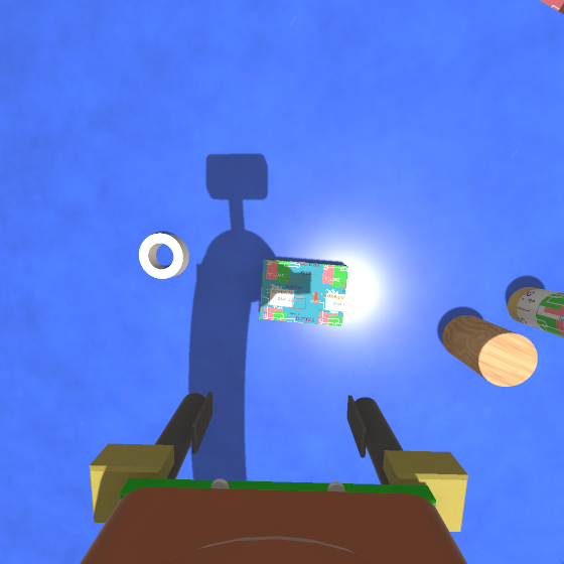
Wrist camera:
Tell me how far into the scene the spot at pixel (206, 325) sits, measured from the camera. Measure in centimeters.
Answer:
~37.5 cm
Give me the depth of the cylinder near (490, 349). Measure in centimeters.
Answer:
~28.0 cm
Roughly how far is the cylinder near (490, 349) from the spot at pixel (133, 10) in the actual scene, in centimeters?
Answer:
~54.1 cm
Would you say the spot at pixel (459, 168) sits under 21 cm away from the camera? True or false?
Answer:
False
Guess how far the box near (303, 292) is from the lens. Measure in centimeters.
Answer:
~33.6 cm
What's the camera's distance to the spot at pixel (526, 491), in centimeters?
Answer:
~37.3 cm
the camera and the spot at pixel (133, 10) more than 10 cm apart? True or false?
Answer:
True
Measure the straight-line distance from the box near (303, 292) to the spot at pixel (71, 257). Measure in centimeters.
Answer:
~30.9 cm
